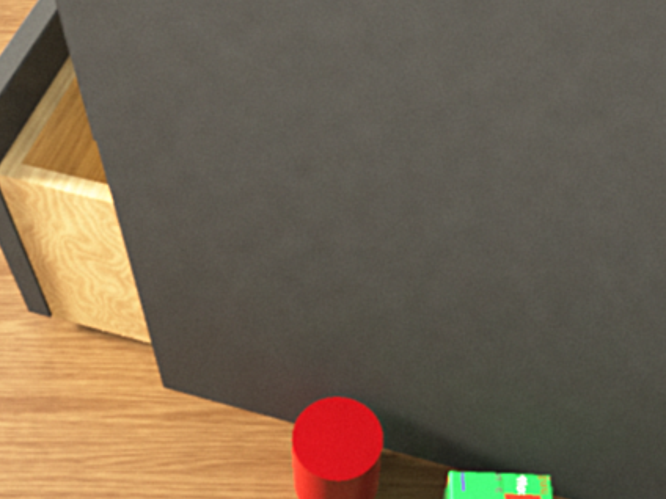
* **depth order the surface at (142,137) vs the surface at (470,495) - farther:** The surface at (470,495)
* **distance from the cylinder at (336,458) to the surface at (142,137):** 6.5 inches
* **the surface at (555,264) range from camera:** 13.1 inches
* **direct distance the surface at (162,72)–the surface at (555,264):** 5.5 inches
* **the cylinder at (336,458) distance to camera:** 16.9 inches
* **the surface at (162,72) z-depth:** 12.4 inches
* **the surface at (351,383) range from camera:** 17.3 inches
